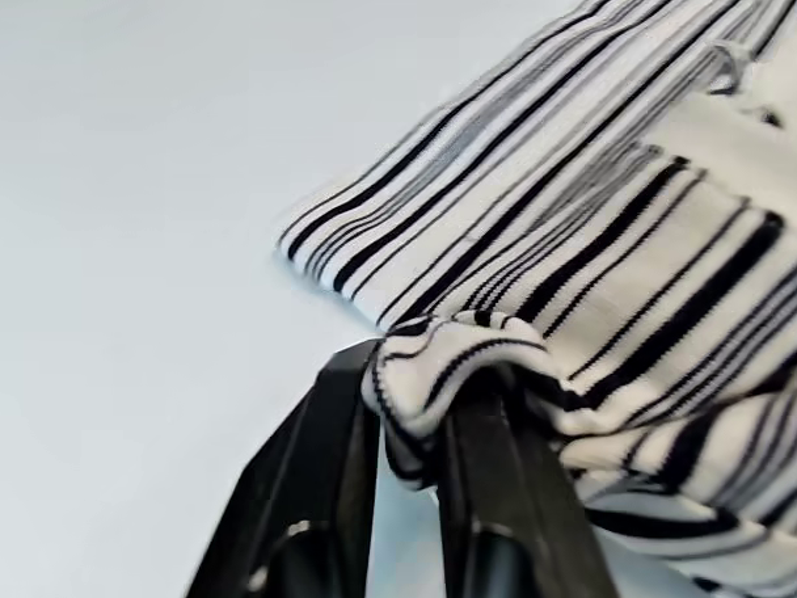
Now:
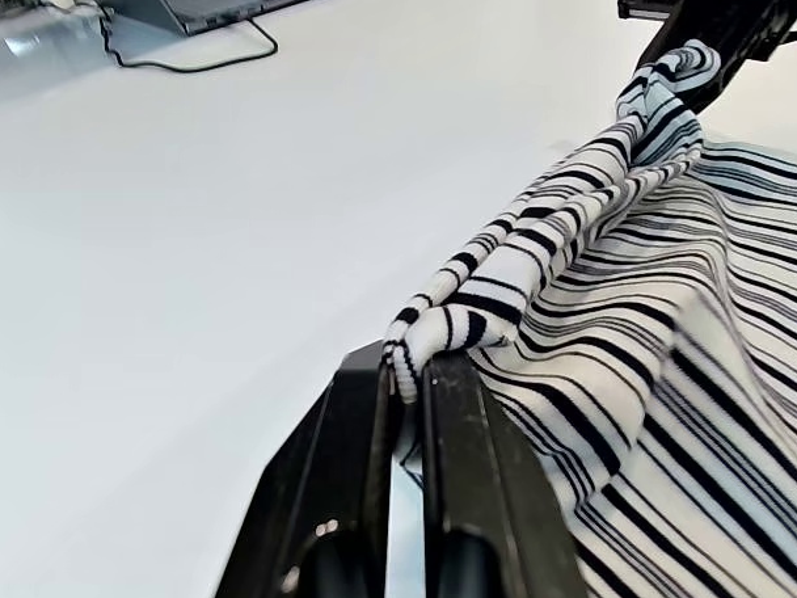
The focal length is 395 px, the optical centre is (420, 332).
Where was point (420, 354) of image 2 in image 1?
moved
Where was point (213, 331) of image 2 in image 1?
[315, 297]
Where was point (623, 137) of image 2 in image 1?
moved
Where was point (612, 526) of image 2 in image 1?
out of view
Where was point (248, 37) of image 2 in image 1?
out of view
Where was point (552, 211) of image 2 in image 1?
moved
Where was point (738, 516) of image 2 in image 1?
out of view
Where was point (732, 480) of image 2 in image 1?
out of view
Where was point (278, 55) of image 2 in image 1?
out of view
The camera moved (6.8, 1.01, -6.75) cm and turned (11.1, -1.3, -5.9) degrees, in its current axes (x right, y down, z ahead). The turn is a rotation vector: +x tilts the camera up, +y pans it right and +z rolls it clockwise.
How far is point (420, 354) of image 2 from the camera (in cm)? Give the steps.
Same point in image 1: it moved, so can't triangulate
Depth ≈ 7.8 cm
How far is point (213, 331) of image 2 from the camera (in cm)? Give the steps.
Same point in image 1: (315, 297)
Lens distortion: small
With the camera's turn undone = (315, 297) rotated by (-11.1, 1.3, 5.9) degrees = (325, 364)
Disparity in x = 325 - 213 = 112 px
Pixels from centre = 325 - 420 = -95 px
Depth = (focal length * move right - pixels from centre * move ahead) / disparity = (395 * 6.8 - (-95) * (-6.75)) / 112 = (2686 - 641.25) / 112 = 2044.75 / 112 = 18.3 cm
